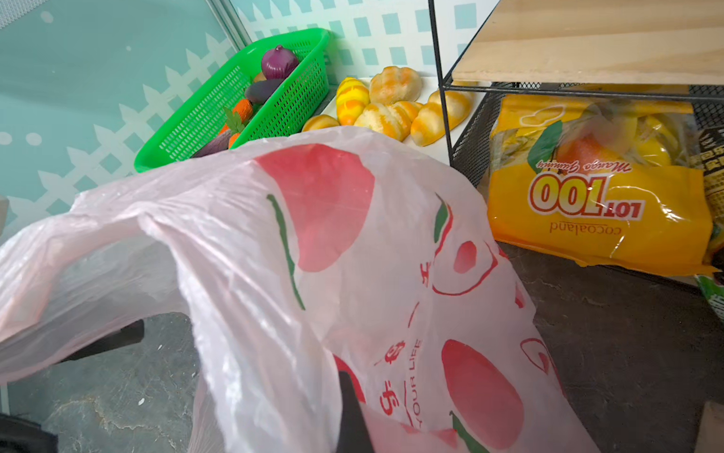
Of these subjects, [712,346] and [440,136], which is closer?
[712,346]

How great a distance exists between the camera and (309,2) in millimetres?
557

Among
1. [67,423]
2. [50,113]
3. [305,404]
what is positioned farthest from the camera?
[50,113]

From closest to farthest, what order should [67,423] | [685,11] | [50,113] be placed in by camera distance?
[685,11]
[67,423]
[50,113]

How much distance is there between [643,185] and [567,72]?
96 mm

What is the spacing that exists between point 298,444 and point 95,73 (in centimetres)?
74.9

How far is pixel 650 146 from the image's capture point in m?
0.243

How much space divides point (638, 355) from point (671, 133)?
0.490ft

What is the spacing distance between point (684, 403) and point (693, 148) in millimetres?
157

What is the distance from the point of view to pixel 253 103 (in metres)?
0.636

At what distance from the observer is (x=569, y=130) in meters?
0.270

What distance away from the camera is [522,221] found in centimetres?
25.6

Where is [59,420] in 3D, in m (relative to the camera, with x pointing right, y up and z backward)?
(-0.389, -0.233, -0.383)

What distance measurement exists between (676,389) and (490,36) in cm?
26.0

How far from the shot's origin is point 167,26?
2.012 ft

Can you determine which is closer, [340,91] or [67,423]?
[67,423]

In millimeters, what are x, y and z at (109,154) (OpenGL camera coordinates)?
(-514, 137, -596)

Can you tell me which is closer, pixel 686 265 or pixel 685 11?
pixel 685 11

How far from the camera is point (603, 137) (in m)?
0.255

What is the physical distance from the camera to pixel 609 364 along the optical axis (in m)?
0.253

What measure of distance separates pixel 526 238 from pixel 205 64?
29.32 inches

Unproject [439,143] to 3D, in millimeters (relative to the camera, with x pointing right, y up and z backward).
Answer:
(101, 105, -436)

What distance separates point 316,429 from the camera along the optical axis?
0.072 m
